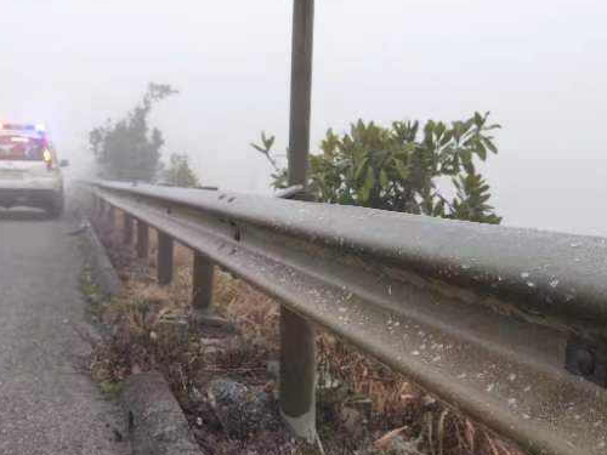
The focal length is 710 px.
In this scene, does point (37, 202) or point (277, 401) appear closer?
point (277, 401)

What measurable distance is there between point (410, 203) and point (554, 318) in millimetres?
3713

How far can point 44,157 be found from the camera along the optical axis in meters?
14.5

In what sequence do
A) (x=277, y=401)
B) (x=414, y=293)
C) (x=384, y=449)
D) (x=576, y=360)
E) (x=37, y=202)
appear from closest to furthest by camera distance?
(x=576, y=360), (x=414, y=293), (x=384, y=449), (x=277, y=401), (x=37, y=202)

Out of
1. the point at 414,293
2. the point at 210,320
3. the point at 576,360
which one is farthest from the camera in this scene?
the point at 210,320

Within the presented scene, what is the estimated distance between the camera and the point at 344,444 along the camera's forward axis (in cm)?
243

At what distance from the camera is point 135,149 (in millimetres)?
26882

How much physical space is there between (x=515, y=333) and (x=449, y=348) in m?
0.19

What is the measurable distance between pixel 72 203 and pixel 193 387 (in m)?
17.4

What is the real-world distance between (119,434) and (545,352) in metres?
2.01

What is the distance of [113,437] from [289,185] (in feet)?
4.32

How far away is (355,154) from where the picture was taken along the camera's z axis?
470 centimetres

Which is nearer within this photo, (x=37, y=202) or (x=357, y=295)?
(x=357, y=295)

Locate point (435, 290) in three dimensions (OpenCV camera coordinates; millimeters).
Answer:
(254, 123, 1376)

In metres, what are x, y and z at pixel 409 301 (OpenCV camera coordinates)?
(0.22, 0.15, 1.48)

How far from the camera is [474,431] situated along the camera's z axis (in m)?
2.95

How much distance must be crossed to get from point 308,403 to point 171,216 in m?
2.22

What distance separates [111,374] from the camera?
3343 mm

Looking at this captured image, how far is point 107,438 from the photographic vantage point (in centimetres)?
268

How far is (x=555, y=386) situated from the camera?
106cm

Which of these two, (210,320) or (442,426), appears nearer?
(442,426)

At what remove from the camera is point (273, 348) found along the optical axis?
3.83 metres

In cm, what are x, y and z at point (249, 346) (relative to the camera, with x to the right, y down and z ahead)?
(-28, 63, 369)
